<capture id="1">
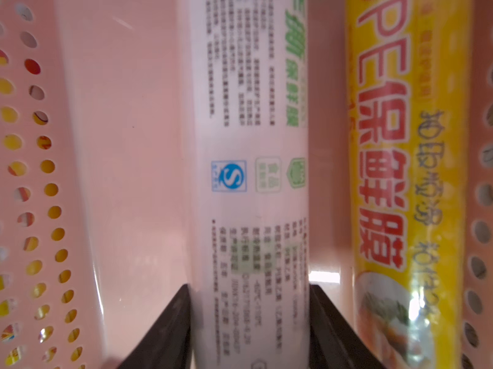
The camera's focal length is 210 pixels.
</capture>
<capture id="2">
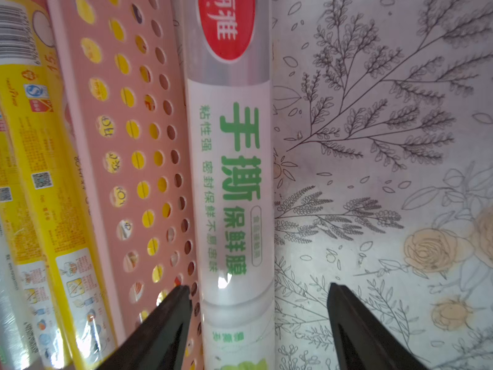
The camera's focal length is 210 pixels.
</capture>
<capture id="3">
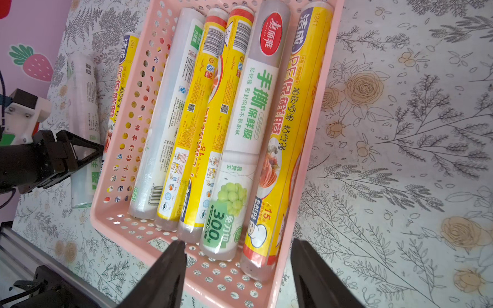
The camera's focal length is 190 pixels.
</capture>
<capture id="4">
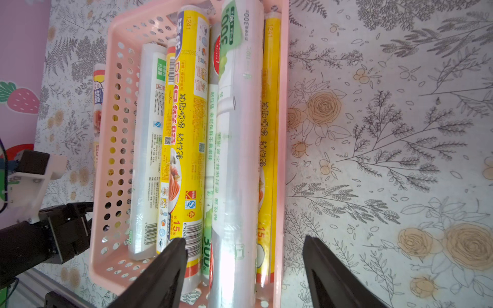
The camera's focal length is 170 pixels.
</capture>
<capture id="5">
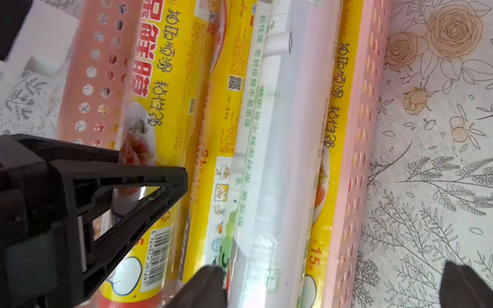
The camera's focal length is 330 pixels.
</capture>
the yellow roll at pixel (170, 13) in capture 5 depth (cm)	23.2
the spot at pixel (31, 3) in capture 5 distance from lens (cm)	17.8
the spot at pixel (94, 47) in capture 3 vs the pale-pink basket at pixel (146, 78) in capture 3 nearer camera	pale-pink basket at pixel (146, 78) in capture 3
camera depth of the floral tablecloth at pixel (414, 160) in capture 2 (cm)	11.5
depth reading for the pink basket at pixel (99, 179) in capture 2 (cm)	9.2
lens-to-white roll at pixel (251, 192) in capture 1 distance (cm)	7.5
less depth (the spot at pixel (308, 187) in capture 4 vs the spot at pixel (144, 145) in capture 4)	spot at pixel (308, 187) in capture 4
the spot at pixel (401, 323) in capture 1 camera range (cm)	8.7
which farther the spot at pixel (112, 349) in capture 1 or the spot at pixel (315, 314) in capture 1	spot at pixel (112, 349) in capture 1
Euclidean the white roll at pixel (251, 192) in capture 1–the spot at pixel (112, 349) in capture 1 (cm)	20.8
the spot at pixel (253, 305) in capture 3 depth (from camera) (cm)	17.9
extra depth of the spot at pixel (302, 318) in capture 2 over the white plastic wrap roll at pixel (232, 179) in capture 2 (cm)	4.9
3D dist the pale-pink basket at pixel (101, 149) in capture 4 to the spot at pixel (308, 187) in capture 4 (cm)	29.6
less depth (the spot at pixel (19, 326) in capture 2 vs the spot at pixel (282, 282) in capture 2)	spot at pixel (282, 282) in capture 2
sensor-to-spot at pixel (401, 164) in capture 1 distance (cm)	8.0
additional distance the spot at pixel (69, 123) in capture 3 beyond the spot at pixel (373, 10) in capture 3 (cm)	13.5
